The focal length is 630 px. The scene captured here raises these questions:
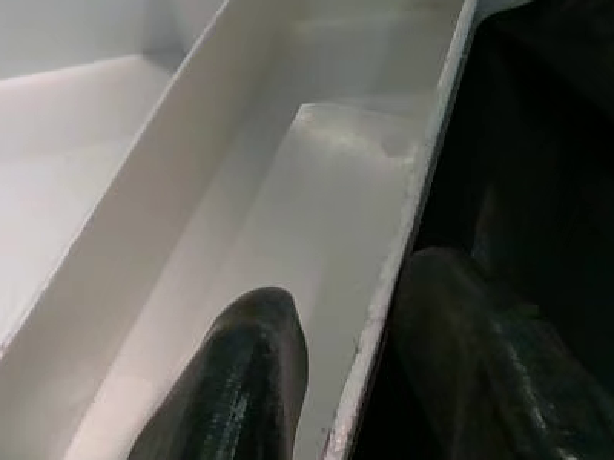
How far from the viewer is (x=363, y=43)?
0.202 m

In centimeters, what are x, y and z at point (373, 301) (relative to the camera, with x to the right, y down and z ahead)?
(1.1, 1.1, 10.0)

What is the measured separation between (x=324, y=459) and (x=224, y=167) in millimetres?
102

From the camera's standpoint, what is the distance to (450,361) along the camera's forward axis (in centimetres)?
7.8

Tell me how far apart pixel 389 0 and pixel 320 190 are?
0.077 metres

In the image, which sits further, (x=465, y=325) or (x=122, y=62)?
(x=122, y=62)

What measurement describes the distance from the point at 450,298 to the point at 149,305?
91 mm

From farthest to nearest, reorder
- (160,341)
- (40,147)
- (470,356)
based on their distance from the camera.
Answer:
(40,147), (160,341), (470,356)

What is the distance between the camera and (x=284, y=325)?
8.3 cm

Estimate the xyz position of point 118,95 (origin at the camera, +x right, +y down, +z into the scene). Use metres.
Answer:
(-0.065, -0.046, 0.213)

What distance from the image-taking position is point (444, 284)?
8.6 cm

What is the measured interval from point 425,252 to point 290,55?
0.124m

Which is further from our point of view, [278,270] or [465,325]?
[278,270]

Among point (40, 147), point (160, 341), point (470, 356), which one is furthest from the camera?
point (40, 147)

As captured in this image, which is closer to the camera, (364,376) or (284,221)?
(364,376)

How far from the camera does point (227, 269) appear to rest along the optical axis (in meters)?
0.158

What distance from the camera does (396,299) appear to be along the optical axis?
0.099m

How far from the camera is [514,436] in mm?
61

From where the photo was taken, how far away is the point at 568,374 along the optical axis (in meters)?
0.067

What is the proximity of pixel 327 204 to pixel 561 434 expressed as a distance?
0.112 m

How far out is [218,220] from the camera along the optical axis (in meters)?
0.167

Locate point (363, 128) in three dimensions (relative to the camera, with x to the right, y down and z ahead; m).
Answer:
(0.016, -0.030, 0.181)

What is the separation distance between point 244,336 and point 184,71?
0.104 metres
